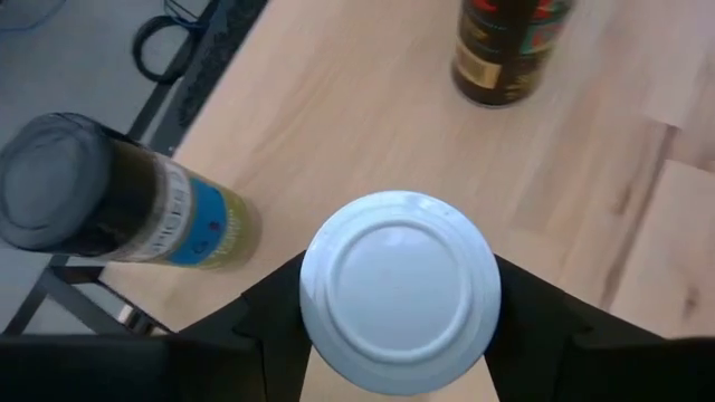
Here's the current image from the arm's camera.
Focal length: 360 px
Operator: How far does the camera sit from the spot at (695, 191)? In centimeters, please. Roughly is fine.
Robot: 30 centimeters
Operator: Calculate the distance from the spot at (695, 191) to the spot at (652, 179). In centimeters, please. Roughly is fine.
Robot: 3 centimeters
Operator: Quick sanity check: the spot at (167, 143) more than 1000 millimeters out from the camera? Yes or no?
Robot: no
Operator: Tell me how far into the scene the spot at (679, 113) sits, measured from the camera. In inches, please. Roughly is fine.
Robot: 13 inches
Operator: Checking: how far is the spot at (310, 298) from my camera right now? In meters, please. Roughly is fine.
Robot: 0.08 meters
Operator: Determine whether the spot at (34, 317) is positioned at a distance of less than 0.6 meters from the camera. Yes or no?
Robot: no
